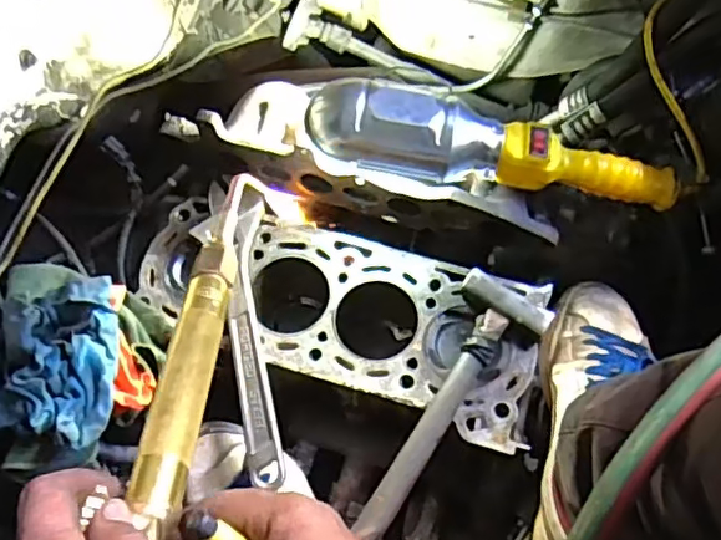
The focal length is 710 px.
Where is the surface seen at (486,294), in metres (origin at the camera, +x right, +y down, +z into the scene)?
(0.111, 0.021, 0.625)

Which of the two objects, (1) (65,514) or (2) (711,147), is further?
(2) (711,147)

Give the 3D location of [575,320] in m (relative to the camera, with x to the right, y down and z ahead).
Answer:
(0.197, 0.046, 0.647)

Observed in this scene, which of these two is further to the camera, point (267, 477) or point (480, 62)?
point (480, 62)

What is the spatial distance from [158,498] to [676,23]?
51.7cm

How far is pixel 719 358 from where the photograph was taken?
0.40m

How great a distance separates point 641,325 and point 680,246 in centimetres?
8.7

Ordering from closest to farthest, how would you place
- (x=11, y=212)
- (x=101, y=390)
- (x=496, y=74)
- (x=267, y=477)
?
(x=101, y=390) < (x=267, y=477) < (x=11, y=212) < (x=496, y=74)

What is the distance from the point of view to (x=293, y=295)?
2.443ft

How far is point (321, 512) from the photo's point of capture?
347 millimetres

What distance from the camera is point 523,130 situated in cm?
59.1

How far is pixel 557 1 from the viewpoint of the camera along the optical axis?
722mm

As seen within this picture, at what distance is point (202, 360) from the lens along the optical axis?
403mm

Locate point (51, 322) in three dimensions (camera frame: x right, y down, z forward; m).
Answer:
(-0.230, 0.039, 0.530)

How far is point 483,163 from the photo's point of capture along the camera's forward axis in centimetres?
58.2

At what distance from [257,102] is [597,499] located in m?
0.46

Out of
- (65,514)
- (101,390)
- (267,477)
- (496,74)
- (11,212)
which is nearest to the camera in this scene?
(65,514)

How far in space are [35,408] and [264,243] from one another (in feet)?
0.82

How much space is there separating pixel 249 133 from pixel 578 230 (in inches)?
13.08

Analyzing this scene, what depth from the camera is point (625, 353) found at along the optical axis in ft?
2.01

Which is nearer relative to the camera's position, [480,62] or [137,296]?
[137,296]

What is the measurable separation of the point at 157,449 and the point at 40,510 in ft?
0.23

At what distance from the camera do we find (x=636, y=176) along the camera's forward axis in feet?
1.94
